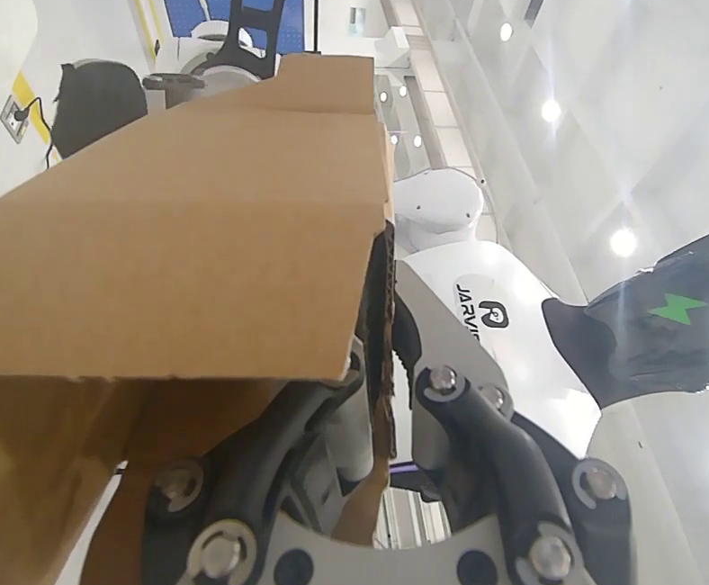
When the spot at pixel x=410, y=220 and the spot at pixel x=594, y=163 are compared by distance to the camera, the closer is the spot at pixel x=410, y=220.
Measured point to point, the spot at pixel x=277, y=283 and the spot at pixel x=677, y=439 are 479 centimetres apart.
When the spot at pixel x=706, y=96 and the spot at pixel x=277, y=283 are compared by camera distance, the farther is the spot at pixel x=706, y=96.
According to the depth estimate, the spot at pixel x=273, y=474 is 7 centimetres from the camera.
